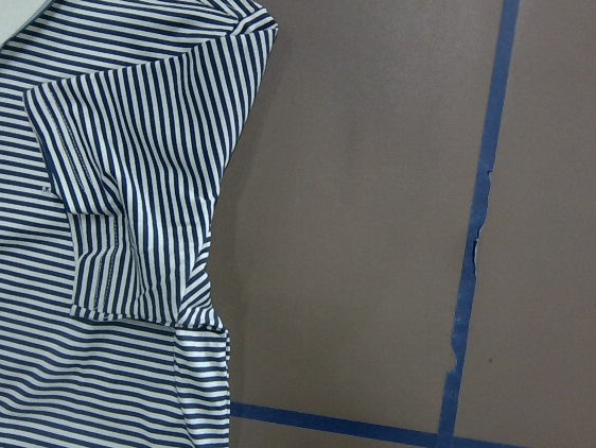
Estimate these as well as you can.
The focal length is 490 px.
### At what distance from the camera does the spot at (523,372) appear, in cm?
31.5

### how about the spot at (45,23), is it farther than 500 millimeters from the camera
no

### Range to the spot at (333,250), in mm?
320

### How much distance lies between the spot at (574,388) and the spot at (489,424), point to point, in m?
0.058

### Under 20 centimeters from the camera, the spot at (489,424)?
no

